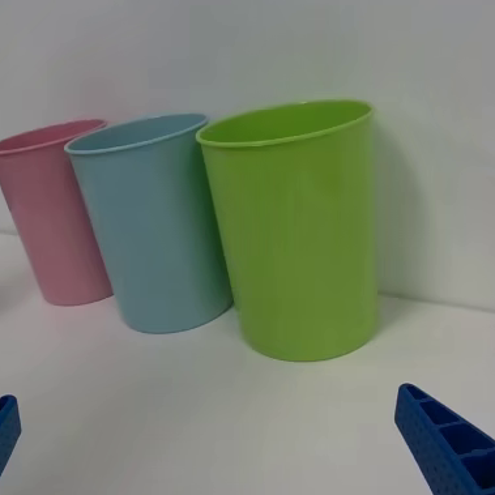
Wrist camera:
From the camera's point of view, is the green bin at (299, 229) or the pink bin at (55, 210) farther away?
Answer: pink bin
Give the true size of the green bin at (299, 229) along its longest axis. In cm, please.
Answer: 26.6
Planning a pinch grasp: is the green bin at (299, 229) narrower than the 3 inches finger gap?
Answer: No
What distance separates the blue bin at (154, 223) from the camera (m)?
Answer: 0.536
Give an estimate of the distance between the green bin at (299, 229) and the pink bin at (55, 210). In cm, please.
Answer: 33.6
